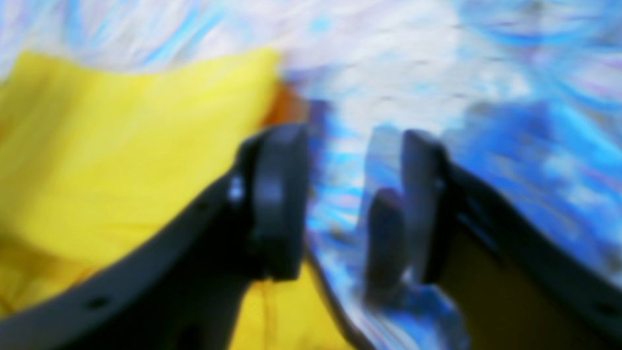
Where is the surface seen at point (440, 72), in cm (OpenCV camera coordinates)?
(7.3, -5.7, 19.5)

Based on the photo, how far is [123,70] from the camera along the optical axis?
229mm

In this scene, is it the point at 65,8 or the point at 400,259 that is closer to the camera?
the point at 400,259

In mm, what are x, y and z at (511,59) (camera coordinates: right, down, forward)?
(111, -64, 189)

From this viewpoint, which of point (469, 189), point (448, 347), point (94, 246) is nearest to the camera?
point (469, 189)

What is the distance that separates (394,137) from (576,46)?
11.2 cm

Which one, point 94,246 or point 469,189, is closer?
point 469,189

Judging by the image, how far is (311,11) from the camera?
0.210 metres

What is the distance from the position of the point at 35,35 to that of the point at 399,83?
0.738ft

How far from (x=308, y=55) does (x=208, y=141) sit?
0.076m

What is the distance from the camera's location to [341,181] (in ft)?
0.661

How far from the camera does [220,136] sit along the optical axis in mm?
215

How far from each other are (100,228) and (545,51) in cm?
27.3

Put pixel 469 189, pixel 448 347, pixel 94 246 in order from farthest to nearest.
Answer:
pixel 94 246 > pixel 448 347 > pixel 469 189

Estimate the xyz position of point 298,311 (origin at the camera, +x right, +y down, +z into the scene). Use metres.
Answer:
(-0.006, 0.075, 0.201)

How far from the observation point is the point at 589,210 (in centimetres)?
17.7

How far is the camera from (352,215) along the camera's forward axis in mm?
199

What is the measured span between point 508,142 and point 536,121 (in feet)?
0.064

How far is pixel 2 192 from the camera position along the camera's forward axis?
232mm

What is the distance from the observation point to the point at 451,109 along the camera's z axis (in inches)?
7.60

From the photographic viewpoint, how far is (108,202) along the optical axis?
22.5 cm

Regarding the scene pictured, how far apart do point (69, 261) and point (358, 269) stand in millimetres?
172

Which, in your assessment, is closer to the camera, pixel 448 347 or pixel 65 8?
pixel 448 347
